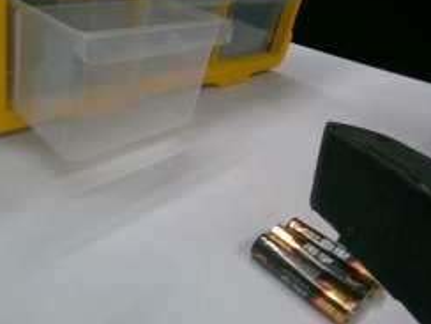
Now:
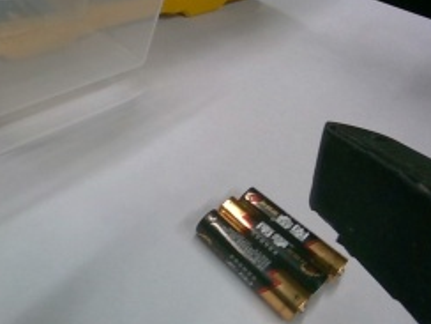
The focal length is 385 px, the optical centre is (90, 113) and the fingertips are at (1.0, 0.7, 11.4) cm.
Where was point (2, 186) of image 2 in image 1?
[83, 217]
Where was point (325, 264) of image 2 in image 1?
[368, 278]
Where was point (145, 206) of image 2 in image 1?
[204, 233]
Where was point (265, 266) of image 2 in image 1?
[315, 276]
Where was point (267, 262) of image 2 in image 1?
[317, 273]
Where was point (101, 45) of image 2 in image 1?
[152, 108]
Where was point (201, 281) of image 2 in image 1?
[260, 292]
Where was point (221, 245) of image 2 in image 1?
[275, 261]
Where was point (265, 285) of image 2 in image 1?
[317, 293]
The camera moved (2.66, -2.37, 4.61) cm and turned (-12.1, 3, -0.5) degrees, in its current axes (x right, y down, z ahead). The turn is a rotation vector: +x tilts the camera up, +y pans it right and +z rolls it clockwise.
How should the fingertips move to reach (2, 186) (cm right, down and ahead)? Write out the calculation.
Match in image 1: (83, 217)
Lens distortion: small
With the camera's turn undone = (83, 217) rotated by (12.1, -3, 0.5) degrees = (63, 133)
Disparity in x = 63 - 2 = 61 px
Pixels from centre = 63 - 90 = -27 px
Depth = (focal length * move right - pixels from centre * move ahead) / disparity = (385 * 2.66 - (-27) * 4.61) / 61 = (1024.1 - (-124.47)) / 61 = 1148.57 / 61 = 18.8 cm
Right of the camera = (x - centre x) * depth / focal length = (2 - 90) * 18.8 / 385 = -4.3 cm
Down from the camera = (y - centre y) * depth / focal length = (186 - 113) * 18.8 / 385 = 3.6 cm
From the fingertips = (right, down, depth) - fingertips = (-4.3, 3.6, 18.8) - (1.0, 0.7, 11.4) = (-5.3, 2.9, 7.4) cm
Between the fingers? no
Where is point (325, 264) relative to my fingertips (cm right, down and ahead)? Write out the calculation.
Match in image 1: (368, 278)
Lens distortion: small
With the camera's turn undone = (368, 278) rotated by (12.1, -3, 0.5) degrees = (321, 187)
Disparity in y = 187 - 264 = -77 px
Pixels from centre = 187 - 113 = 74 px
Depth = (focal length * move down - pixels from centre * move ahead) / disparity = (385 * (-2.37) - 74 * 4.61) / (-77) = (-912.45 - 341.14) / (-77) = -1253.59 / (-77) = 16.3 cm
Right of the camera = (x - centre x) * depth / focal length = (325 - 90) * 16.3 / 385 = 9.9 cm
Down from the camera = (y - centre y) * depth / focal length = (264 - 113) * 16.3 / 385 = 6.4 cm
From the fingertips = (right, down, depth) - fingertips = (9.9, 6.4, 16.3) - (1.0, 0.7, 11.4) = (8.9, 5.7, 4.9) cm
Between the fingers? no
